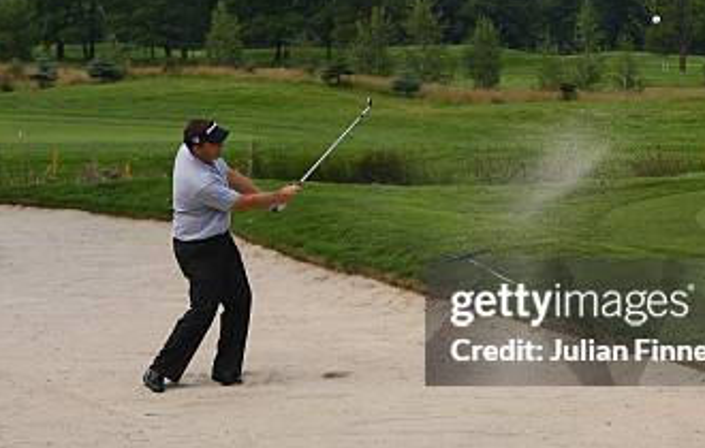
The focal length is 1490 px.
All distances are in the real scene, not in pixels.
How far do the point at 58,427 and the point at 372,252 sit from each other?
8.21 m

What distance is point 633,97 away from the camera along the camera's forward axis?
6330cm

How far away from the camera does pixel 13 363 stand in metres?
14.3

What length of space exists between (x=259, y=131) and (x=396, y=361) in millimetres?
34156

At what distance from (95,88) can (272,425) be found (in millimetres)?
55736

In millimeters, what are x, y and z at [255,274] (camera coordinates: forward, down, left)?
(19824, 669, 1297)

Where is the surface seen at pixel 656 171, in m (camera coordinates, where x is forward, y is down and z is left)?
(32.73, -1.15, -6.65)

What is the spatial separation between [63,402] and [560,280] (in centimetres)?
596

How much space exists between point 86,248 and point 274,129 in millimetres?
26698

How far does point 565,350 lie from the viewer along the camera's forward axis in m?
13.9

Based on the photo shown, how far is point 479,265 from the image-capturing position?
17542 millimetres

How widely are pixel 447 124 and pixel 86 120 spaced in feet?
41.5

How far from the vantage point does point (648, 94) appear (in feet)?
210

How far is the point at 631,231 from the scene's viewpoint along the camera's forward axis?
62.4 feet

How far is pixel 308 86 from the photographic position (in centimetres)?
6770

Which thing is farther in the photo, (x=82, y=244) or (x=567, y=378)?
(x=82, y=244)

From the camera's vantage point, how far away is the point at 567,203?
23.3 metres

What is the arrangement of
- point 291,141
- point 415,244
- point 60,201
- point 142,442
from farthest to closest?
point 291,141
point 60,201
point 415,244
point 142,442

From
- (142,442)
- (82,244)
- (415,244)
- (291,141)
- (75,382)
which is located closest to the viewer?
(142,442)

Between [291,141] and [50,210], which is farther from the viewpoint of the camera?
[291,141]

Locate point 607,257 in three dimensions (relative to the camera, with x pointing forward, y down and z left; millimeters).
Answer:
(16814, 370, -2865)

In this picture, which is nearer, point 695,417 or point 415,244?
point 695,417

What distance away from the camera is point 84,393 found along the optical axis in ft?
42.4
